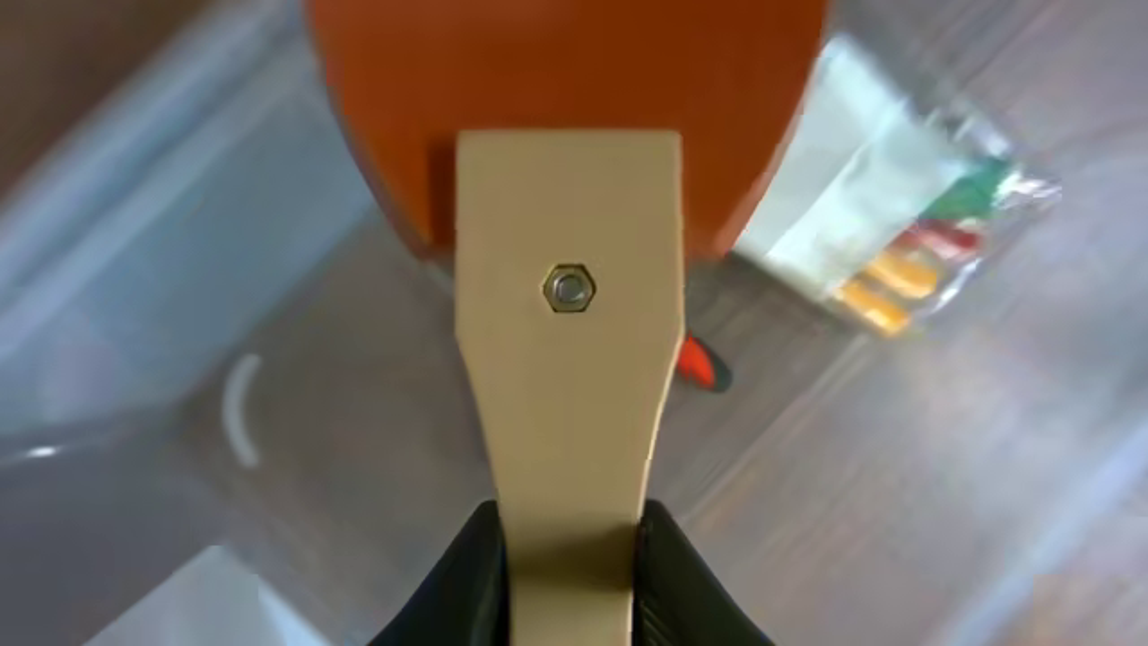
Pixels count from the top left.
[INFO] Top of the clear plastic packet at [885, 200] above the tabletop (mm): 52
